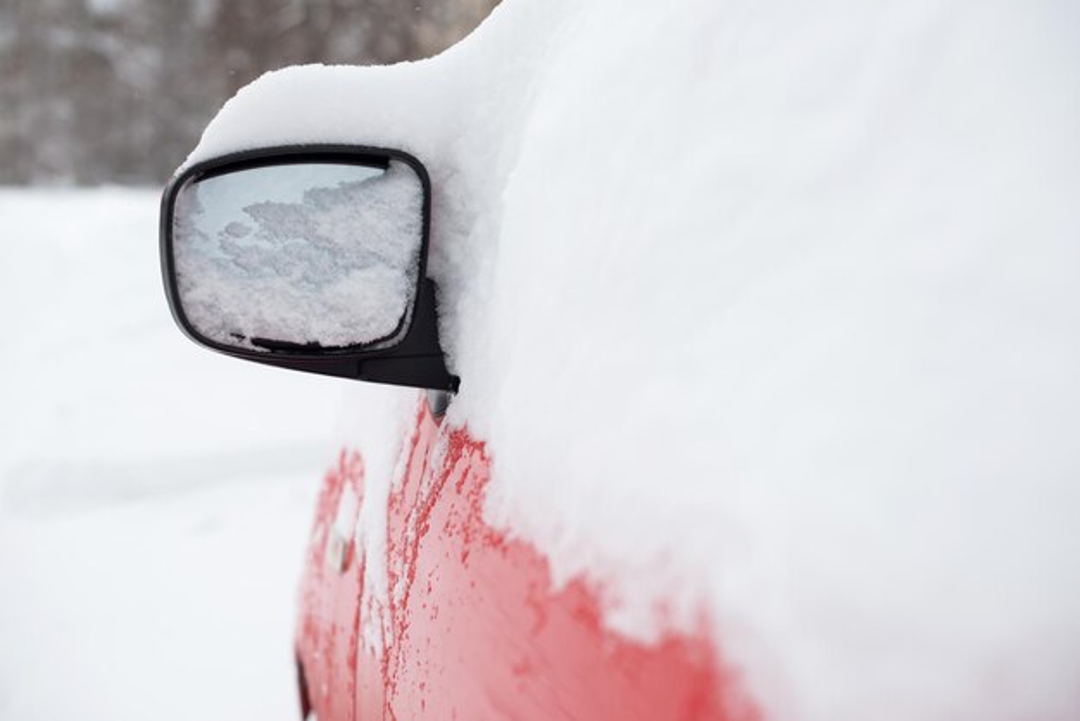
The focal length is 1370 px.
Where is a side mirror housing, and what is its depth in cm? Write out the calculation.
Pixel: (306, 261)
Opposite edges: (164, 209), (433, 309)
Span in pixels = √((433 − 164)² + (309 − 209)²) = 287 px
Actual span ≈ 19.6 cm
Depth = focal length × actual span / span in pixels = 1370 × 19.6 / 287 = 93.6 cm
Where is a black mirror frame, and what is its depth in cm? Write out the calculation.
Pixel: (340, 363)
Opposite edges: (192, 166), (454, 387)
Span in pixels = √((454 − 192)² + (387 − 166)²) = 343 px
Actual span ≈ 23.4 cm
Depth = focal length × actual span / span in pixels = 1370 × 23.4 / 343 = 93.5 cm
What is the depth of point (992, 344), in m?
0.640
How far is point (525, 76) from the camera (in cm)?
93.5
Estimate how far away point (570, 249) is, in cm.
81.5
